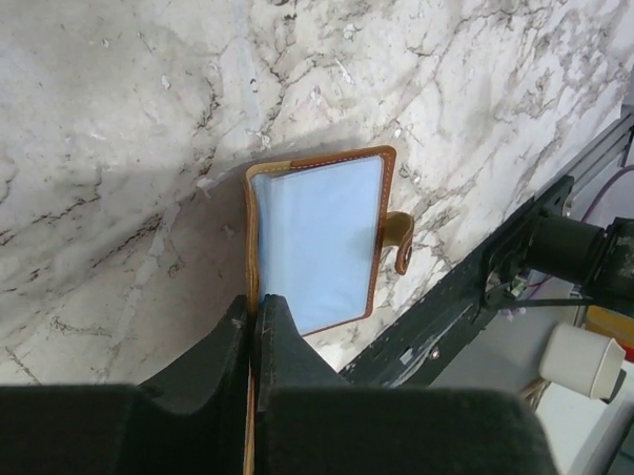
Estimate the camera's range to the spot at (38, 58). In centimeters, please.
12.6
Measure the spot at (432, 90) to the spot at (580, 311), straight line. In centimeters, please.
75.1
I want to know how far the spot at (517, 187) is from the camera. In centimeters, please.
45.2
the spot at (181, 164) vs the spot at (570, 328), which is further away
spot at (570, 328)
Out of the spot at (432, 90) and the spot at (141, 73), which is closer in?
spot at (141, 73)
